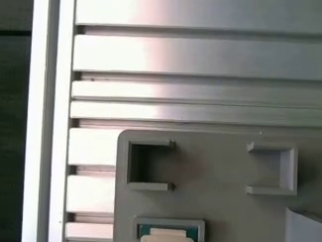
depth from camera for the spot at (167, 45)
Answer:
34.4 centimetres
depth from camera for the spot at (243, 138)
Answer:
32.0 centimetres
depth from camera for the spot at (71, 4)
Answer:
35.7 centimetres
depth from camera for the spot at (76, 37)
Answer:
35.4 centimetres
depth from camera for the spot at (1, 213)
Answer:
121.2 centimetres
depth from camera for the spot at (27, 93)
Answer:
126.5 centimetres
